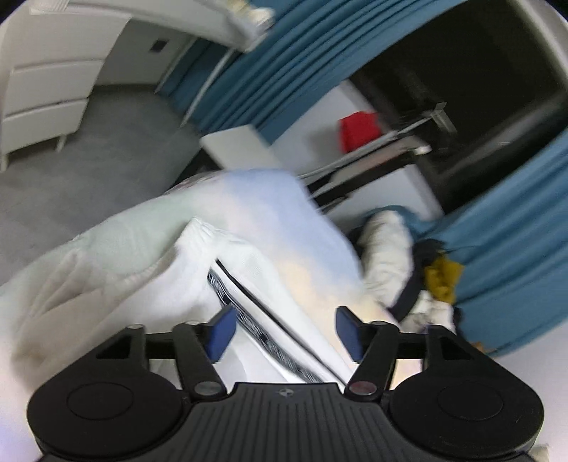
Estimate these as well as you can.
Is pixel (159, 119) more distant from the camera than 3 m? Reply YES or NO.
NO

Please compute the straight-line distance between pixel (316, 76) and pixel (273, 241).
~1.26 m

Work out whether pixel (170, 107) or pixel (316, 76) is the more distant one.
pixel (170, 107)

